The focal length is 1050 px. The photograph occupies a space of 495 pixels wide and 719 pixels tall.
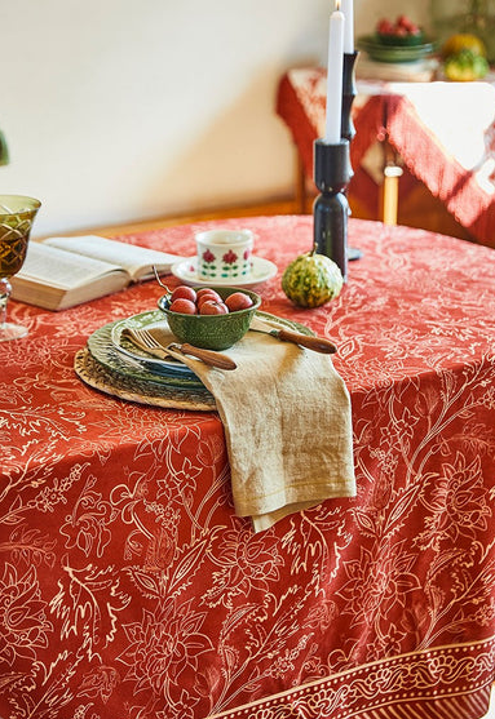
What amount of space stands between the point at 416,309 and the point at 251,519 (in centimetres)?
48

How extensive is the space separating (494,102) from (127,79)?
1030 mm

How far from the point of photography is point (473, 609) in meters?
1.34

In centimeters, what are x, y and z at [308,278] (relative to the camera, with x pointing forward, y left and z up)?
(144, -8, 11)

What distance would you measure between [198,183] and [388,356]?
2034mm

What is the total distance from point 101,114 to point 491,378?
6.34 ft

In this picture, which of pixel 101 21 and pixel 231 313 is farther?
pixel 101 21

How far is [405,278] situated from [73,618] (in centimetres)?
81

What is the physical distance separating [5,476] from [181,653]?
30cm

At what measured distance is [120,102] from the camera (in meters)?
2.96

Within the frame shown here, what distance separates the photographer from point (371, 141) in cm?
291

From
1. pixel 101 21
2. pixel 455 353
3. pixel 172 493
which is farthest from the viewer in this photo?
pixel 101 21

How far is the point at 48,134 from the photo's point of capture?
2.86m

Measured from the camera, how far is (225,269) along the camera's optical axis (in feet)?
5.03

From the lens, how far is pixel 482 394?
1278mm

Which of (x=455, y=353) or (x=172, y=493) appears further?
(x=455, y=353)

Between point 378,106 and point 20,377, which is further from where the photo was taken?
point 378,106

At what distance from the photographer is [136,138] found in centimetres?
303

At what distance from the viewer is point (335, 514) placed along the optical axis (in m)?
1.20

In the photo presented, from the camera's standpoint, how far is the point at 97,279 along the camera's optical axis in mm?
1517

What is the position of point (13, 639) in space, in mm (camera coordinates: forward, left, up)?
(1010, 227, -272)

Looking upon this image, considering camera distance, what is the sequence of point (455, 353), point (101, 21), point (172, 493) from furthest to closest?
point (101, 21)
point (455, 353)
point (172, 493)

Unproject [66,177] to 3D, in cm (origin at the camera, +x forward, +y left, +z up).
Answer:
(293, 51, 51)
